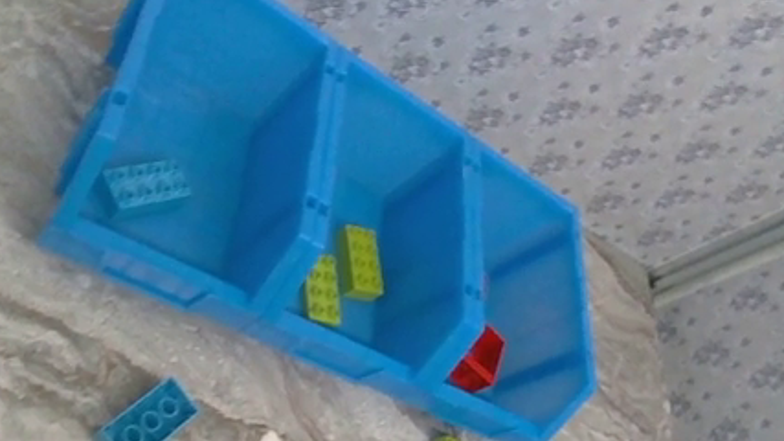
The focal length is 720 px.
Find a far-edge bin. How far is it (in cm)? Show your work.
Position in the image: (173, 261)
Edges: (105, 93), (328, 180)
Size in pixels = √((328 − 105)² + (180 − 93)²) = 239 px
Physical size ≈ 16.0 cm
Distance from the camera = focal length × physical size ÷ size in pixels = 720 × 16.0 ÷ 239 = 48.2 cm
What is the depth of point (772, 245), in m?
0.953
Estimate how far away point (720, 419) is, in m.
0.943
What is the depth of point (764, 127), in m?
0.819
